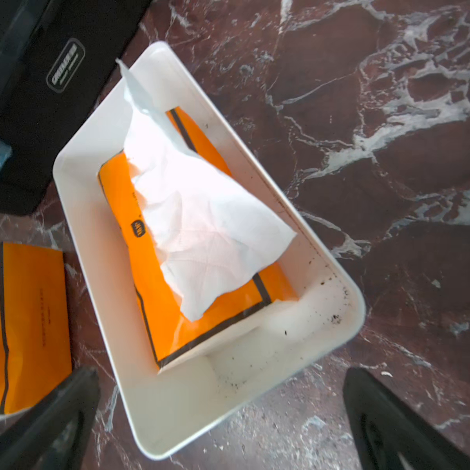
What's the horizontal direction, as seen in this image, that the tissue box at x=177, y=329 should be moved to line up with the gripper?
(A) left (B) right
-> (B)
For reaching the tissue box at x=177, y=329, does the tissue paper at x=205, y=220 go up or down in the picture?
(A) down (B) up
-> (A)
